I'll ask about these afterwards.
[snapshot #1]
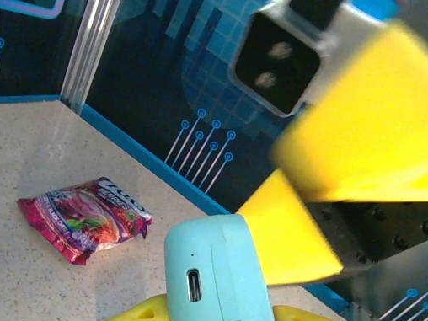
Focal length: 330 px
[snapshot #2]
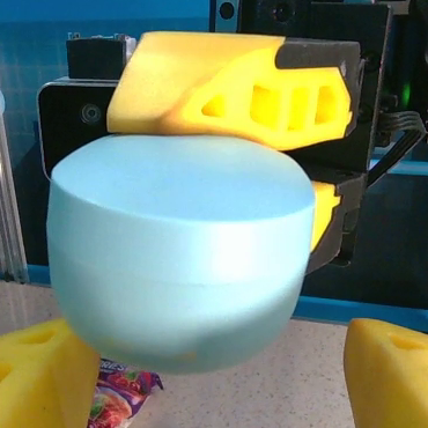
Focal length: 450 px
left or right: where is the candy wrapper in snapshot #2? left
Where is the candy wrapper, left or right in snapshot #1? left
